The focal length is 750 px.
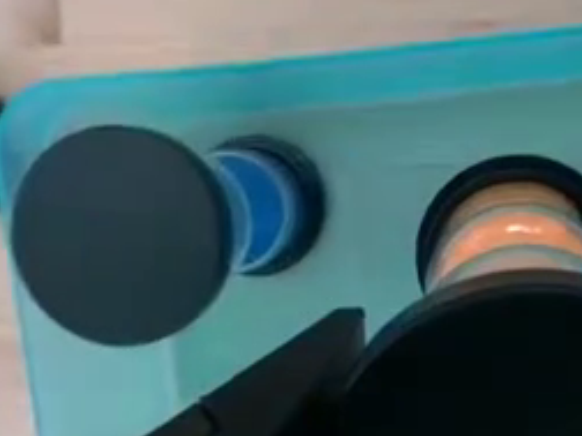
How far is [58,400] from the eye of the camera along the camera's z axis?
0.288m

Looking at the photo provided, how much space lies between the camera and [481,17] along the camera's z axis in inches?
9.36

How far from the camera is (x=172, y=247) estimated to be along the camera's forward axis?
0.531 feet

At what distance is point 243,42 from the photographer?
0.852ft

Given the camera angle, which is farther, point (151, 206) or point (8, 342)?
point (8, 342)

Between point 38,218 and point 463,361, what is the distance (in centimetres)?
11.8

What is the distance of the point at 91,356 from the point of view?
284 millimetres

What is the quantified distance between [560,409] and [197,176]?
0.103 m

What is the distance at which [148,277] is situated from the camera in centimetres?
16.4

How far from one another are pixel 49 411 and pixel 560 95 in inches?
8.29

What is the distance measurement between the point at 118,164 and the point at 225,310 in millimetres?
115

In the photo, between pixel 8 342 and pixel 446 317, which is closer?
pixel 446 317

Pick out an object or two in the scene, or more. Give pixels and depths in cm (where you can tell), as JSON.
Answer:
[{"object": "blue-sand hourglass", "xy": [128, 234], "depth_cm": 16.4}, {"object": "orange-sand hourglass", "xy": [513, 241]}]

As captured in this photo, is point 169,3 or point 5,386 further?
point 5,386

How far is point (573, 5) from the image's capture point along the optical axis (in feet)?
0.753

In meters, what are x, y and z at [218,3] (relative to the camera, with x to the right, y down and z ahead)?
(-0.023, -0.072, 0.261)

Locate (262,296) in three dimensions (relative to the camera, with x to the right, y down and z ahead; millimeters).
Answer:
(-8, 27, 265)

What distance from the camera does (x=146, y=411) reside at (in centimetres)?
28.0
